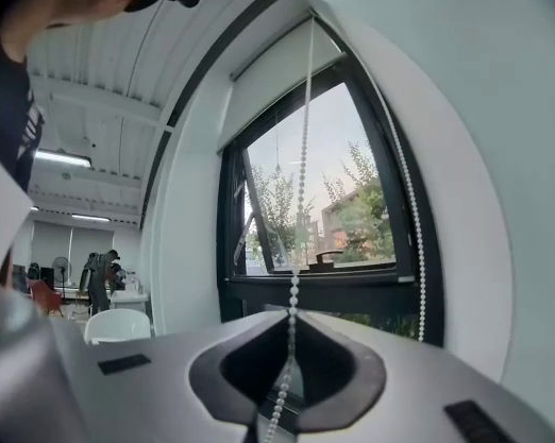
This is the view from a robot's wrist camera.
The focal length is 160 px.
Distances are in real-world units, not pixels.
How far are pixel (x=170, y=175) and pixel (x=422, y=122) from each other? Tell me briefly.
About 34.0 in, straight-line.
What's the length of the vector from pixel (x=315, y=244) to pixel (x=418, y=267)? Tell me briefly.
approx 16.4 in
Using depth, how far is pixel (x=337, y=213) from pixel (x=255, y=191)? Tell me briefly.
18.4 in or so.
